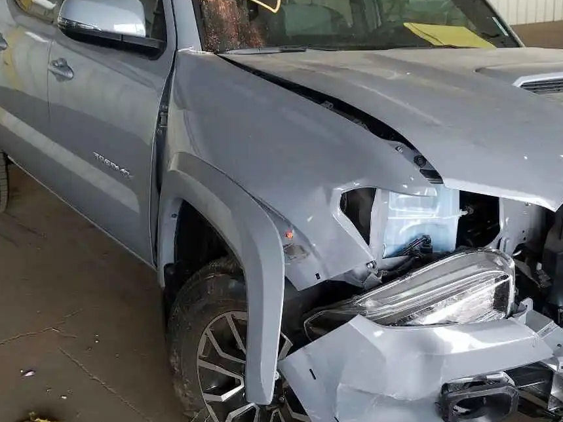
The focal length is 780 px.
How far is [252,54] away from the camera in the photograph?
2.57 meters

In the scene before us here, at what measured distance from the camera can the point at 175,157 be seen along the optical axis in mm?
2391

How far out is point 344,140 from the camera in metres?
1.91

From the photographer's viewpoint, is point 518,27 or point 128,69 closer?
point 128,69

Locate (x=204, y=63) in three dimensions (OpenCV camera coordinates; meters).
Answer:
(-0.23, -0.44, 2.42)

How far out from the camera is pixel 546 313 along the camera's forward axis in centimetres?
205

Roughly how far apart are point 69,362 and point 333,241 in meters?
1.80

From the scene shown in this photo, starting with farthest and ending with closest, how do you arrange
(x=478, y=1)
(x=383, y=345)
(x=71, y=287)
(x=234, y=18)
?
(x=71, y=287) > (x=478, y=1) > (x=234, y=18) > (x=383, y=345)

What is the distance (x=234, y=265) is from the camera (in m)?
2.21

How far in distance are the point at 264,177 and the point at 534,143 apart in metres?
0.69

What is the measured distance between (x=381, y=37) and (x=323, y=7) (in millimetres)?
240

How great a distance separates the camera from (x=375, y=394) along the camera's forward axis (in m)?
1.74

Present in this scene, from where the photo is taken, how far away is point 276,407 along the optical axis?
219 centimetres

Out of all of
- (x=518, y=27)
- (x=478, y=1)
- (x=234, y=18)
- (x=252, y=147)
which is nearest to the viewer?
(x=252, y=147)

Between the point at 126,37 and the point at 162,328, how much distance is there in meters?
1.32

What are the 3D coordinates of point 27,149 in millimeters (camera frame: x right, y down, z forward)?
(-1137, -274, 3705)

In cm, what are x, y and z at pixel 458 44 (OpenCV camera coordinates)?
(67, -63, 293)

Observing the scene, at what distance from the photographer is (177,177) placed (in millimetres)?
2336

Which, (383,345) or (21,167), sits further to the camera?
(21,167)

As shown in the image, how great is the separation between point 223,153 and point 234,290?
0.38 metres

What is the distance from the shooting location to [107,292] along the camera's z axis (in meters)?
3.86

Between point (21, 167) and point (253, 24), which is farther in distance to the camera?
point (21, 167)

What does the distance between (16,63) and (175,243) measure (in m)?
1.60
